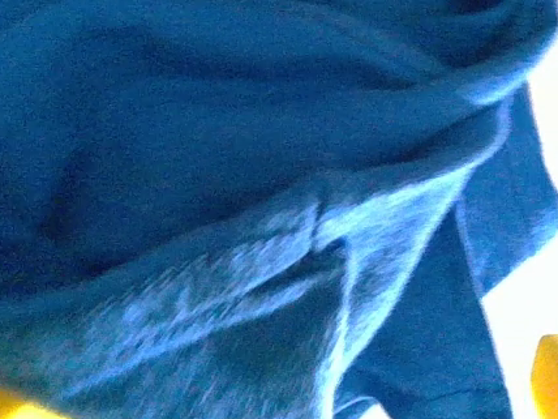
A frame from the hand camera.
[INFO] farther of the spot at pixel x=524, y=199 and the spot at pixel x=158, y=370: The spot at pixel x=524, y=199.
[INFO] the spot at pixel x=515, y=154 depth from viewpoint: 0.198 meters.
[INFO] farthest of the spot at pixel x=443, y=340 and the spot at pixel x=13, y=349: The spot at pixel x=443, y=340.
